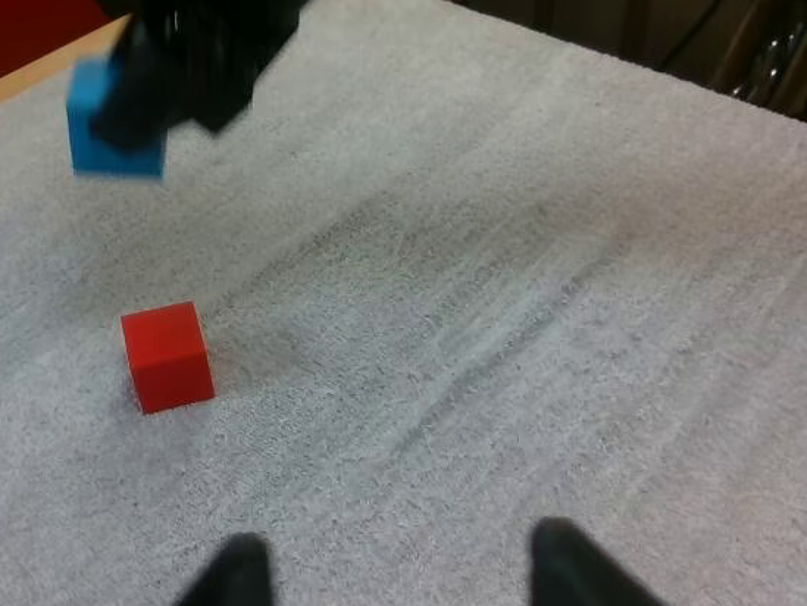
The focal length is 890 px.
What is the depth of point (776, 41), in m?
1.080
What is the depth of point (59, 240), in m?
0.586
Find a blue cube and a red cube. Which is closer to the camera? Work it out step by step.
Blue cube: pixel (106, 156), depth ≈ 39.8 cm
Red cube: pixel (169, 355), depth ≈ 45.9 cm
Comparison: 39.8 < 45.9
Closer to the camera: blue cube
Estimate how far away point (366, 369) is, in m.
0.497
